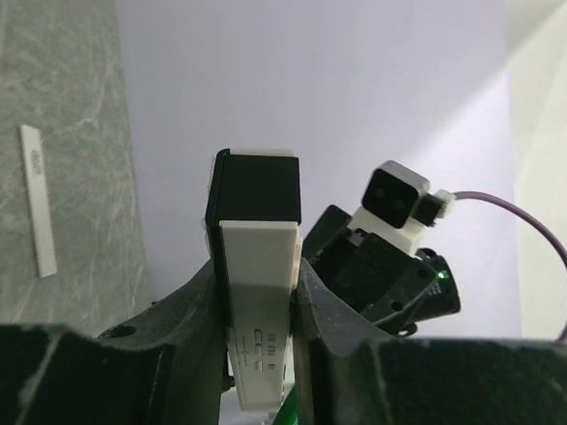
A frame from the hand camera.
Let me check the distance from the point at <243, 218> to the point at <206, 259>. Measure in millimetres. Around 722 millimetres.
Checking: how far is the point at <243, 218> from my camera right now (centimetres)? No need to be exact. Around 9 centimetres.
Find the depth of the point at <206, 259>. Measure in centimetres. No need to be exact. Around 79 centimetres.
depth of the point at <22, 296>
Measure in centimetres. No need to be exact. Around 33 centimetres.
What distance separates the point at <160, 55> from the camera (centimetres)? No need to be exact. Around 79 centimetres.
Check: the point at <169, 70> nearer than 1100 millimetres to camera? Yes.
